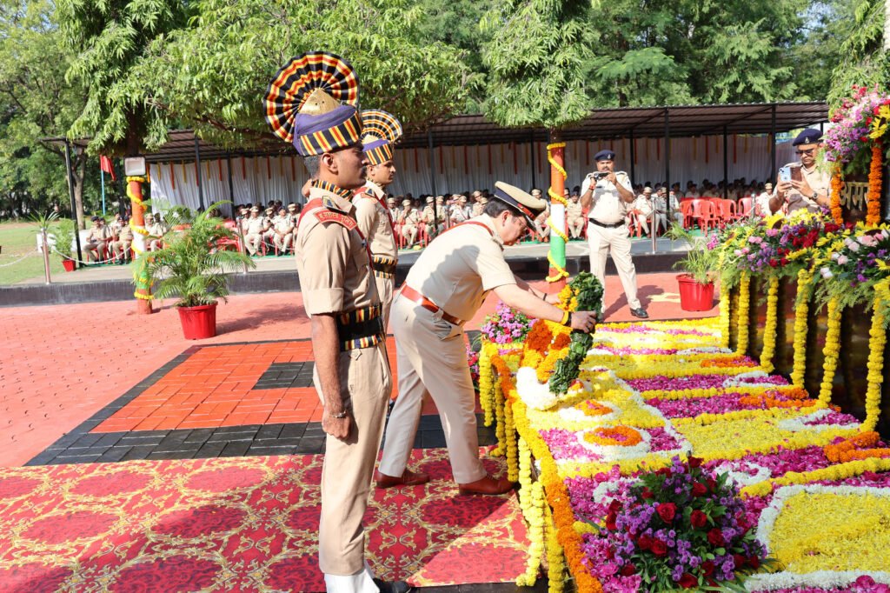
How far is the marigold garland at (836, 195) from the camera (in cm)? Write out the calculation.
Endpoints: (836, 165), (837, 223)
True size ≈ 35.8 cm
Apparent size = √((837 − 836)² + (223 − 165)²) = 58 px
Focal length ≈ 710 px
Distance = focal length × true size / apparent size = 710 × 35.8 / 58 = 438.2 cm
